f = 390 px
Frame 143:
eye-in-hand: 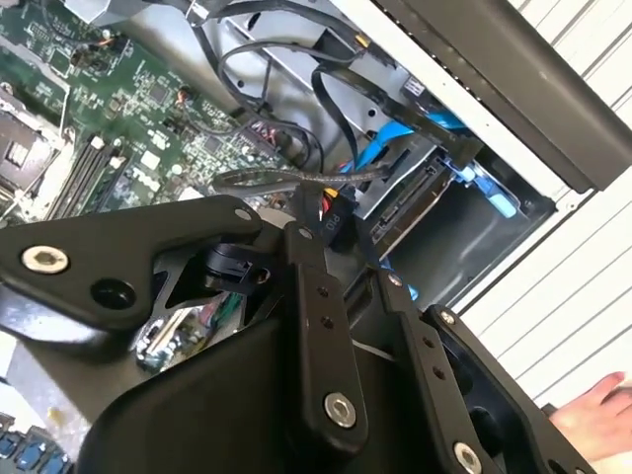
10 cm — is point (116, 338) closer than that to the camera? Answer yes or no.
yes
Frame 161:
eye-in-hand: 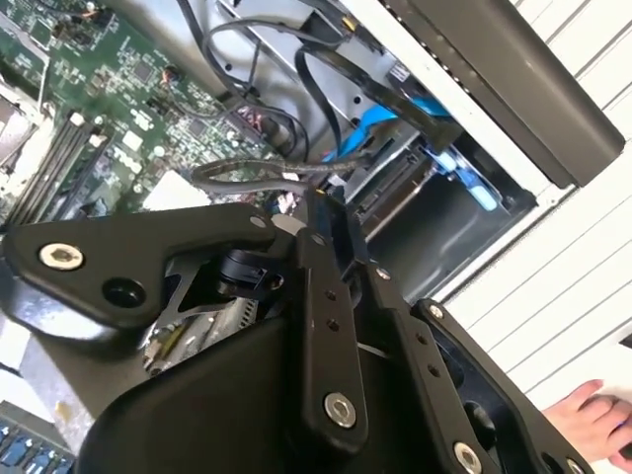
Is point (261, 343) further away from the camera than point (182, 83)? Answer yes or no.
no
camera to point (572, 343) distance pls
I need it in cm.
41.1
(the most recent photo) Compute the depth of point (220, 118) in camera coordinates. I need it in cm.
32.5
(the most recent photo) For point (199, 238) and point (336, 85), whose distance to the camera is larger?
point (336, 85)
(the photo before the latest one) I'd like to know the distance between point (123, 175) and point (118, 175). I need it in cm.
0.4
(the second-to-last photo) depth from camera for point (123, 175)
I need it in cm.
34.9
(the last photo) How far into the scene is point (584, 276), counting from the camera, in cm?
38.1
